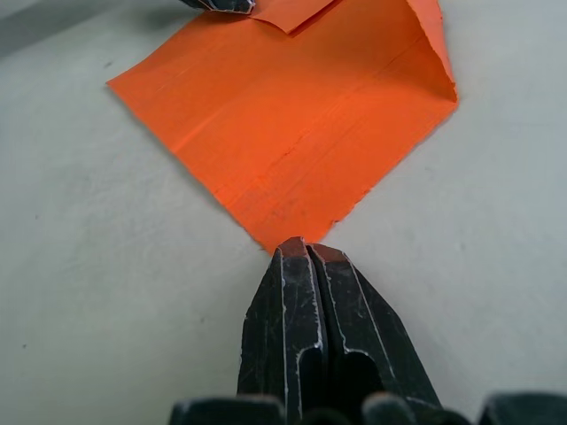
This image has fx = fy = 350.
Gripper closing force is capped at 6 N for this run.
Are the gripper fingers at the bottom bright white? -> No, they're black with pale worn edges.
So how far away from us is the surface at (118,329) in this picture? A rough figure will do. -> Depth: 115 millimeters.
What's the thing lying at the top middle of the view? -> It's an orange sheet, possibly paper or cloth, with part of it folded over.
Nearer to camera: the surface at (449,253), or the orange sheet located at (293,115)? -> The surface at (449,253) is nearer.
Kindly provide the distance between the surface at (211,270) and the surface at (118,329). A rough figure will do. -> Approximately 37 millimeters.
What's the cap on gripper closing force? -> 6 N
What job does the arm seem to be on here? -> Probably folding or unfolding a sheet
